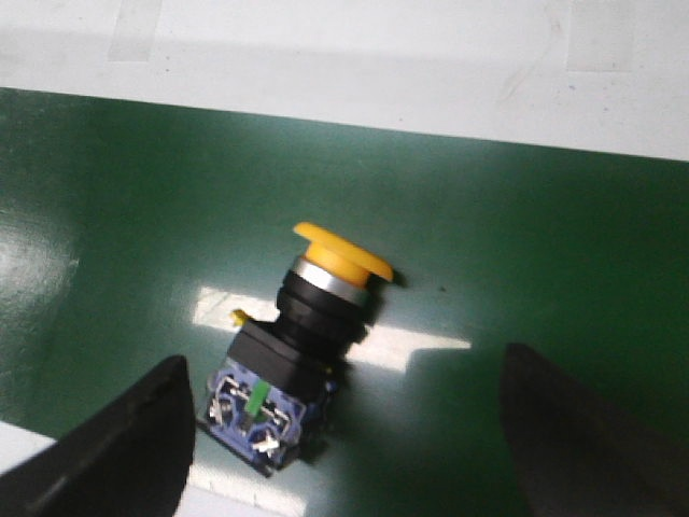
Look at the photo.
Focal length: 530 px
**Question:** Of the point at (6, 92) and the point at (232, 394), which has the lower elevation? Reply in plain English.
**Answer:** The point at (6, 92) is lower.

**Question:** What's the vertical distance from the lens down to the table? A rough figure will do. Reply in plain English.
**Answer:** The camera is at 0.19 meters.

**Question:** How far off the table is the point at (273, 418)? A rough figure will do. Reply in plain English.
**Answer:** It's 0.03 meters up.

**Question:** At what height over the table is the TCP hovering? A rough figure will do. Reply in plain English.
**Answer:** The drop is 0.07 meters.

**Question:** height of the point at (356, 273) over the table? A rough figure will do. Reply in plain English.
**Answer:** It's 0.02 meters up.

